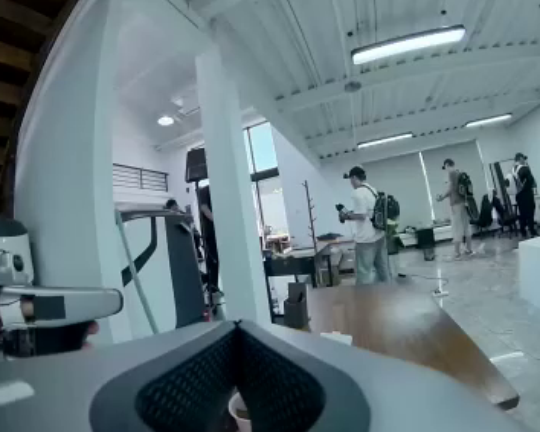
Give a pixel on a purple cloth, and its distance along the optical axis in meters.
not in view
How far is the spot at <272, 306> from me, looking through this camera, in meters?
1.91
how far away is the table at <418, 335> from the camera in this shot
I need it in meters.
0.61
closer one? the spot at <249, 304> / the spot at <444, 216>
spot at <249, 304>
